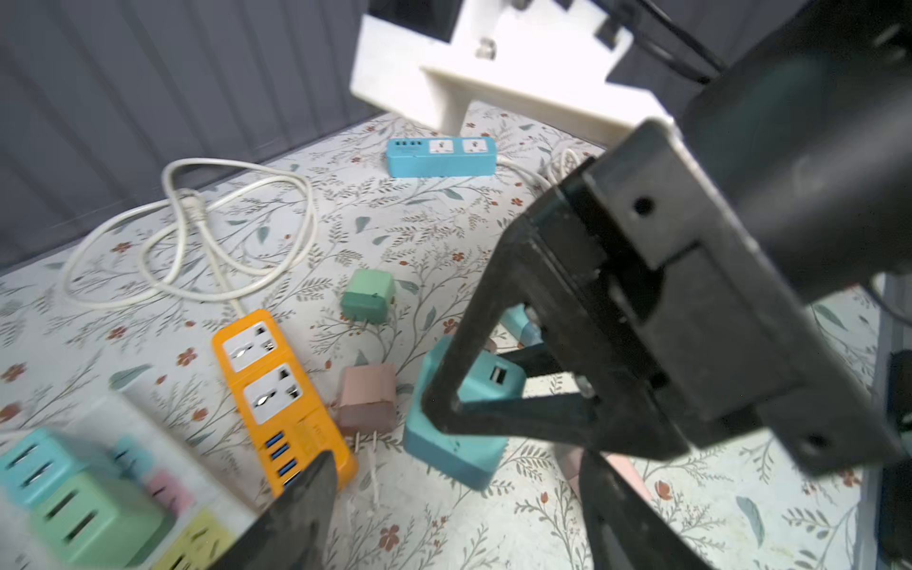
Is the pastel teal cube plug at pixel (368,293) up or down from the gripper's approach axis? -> Down.
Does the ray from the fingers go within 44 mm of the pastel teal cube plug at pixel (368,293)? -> No.
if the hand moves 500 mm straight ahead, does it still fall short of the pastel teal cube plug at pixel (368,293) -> No.
